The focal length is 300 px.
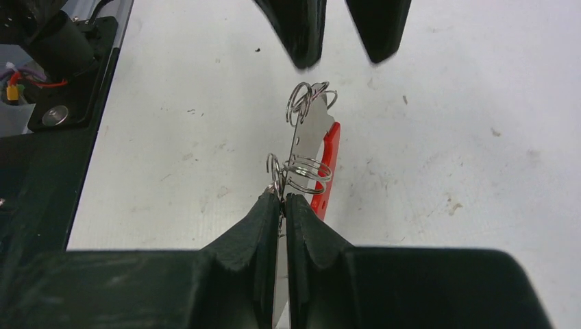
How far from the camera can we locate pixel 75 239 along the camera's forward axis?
0.27 metres

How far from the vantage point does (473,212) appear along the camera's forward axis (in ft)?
0.83

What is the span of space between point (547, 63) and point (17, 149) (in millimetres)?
603

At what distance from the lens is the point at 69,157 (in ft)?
1.05

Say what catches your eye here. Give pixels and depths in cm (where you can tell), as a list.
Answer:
- keyring (307, 166)
- keys (306, 133): 16.0 cm
- red strap (329, 154)

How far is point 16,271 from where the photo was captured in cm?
25.7

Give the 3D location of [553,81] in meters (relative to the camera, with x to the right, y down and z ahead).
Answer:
(0.286, -0.089, 0.317)

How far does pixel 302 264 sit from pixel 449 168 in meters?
0.25

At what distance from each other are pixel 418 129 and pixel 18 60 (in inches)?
20.56

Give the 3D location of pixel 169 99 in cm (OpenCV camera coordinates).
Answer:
(-14.1, -7.7, 35.2)

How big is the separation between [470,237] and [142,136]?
0.33 metres

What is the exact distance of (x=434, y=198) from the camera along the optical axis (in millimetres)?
263

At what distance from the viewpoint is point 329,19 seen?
1.316ft

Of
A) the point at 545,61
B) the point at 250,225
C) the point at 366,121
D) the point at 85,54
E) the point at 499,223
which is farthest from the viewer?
the point at 85,54

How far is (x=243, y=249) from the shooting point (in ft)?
0.26

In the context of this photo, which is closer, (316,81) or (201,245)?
(201,245)

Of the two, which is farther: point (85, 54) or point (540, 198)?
point (85, 54)

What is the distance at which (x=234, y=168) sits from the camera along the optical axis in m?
0.30
